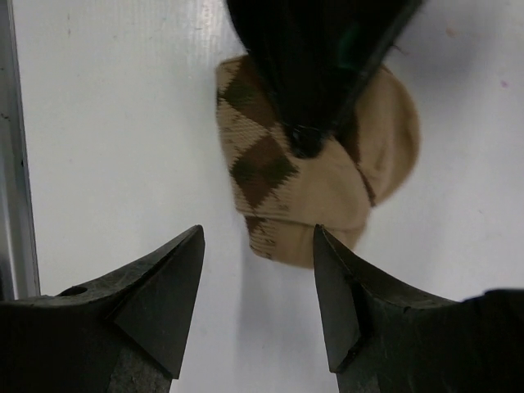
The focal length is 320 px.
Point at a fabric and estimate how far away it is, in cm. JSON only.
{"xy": [286, 194], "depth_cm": 15.2}
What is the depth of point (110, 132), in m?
0.199
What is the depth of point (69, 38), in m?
0.189
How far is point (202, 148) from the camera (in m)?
0.196
